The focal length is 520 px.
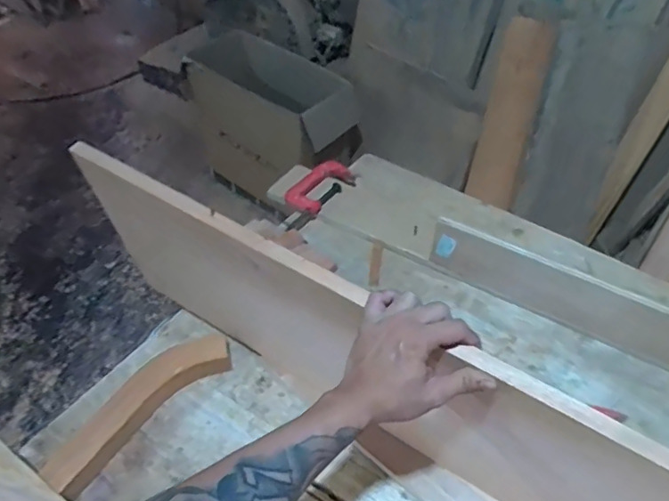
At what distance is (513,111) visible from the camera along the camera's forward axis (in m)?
1.672

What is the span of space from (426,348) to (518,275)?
52.6cm

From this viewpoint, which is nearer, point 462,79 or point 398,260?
point 398,260

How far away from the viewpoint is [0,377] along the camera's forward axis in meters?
1.757

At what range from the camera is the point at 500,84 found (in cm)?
165.6

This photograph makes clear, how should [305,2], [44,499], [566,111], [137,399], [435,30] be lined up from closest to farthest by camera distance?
[44,499] → [137,399] → [566,111] → [435,30] → [305,2]

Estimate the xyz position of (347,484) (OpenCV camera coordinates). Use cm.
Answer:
(2.1, 33.1, 72.4)

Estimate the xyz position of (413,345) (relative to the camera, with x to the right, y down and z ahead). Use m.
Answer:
(0.075, 0.088, 0.475)

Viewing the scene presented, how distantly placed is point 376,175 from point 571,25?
810 mm

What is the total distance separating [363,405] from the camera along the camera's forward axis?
1.556 ft

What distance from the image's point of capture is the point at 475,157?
179.8 cm

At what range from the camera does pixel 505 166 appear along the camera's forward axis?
1778mm

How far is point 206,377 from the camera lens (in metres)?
0.848

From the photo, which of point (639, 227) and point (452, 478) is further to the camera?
point (639, 227)

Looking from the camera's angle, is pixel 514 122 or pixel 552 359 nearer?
pixel 552 359

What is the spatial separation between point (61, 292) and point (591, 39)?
75.13 inches

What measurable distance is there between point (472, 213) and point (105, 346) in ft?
4.464

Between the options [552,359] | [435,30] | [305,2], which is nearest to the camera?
[552,359]

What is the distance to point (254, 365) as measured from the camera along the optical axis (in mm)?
873

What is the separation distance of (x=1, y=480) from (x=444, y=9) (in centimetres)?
172.8

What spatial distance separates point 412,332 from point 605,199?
161.1cm

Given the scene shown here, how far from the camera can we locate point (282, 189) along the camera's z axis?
115.2cm

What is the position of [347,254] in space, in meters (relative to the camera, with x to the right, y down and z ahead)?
(0.030, 0.008, 1.029)
